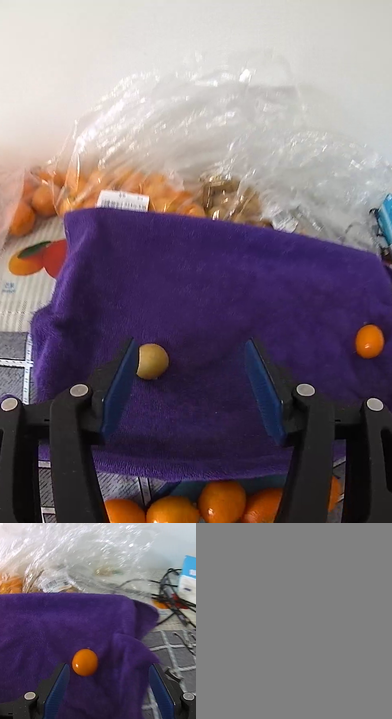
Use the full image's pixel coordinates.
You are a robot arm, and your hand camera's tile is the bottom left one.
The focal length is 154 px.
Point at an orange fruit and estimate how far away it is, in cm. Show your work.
Position in the image: (85, 662)
Opposite edges: (84, 648), (84, 676)
Span in pixels = 676 - 648 = 28 px
Physical span ≈ 3.3 cm
Distance = focal length * physical span / span in pixels = 154 * 3.3 / 28 = 18.1 cm
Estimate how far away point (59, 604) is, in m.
0.245
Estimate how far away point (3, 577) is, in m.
0.275
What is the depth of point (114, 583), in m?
0.299
